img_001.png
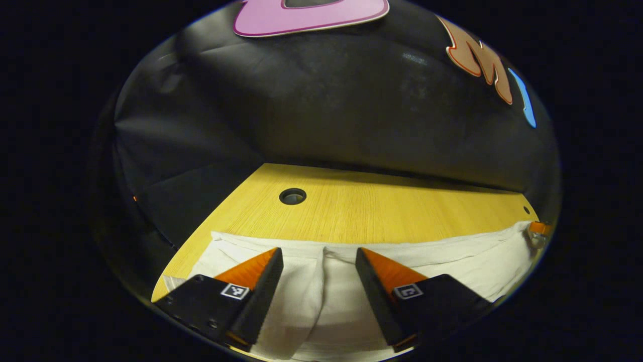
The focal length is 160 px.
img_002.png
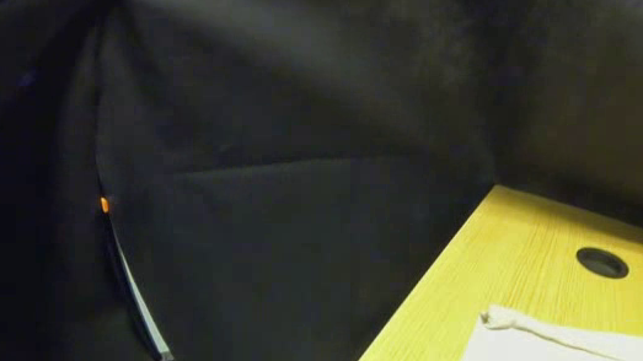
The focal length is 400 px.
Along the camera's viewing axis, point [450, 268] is 30.7 cm out.
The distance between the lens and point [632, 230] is 39.0 cm.
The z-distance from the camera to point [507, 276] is 29.2 cm.
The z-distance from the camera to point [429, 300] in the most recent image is 26.3 cm.
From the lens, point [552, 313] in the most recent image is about 23.9 cm away.
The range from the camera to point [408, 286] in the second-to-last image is 6.0 cm.
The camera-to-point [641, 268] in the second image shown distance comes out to 29.9 cm.
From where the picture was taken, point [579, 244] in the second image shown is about 35.1 cm away.
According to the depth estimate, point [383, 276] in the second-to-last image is 8.2 cm from the camera.
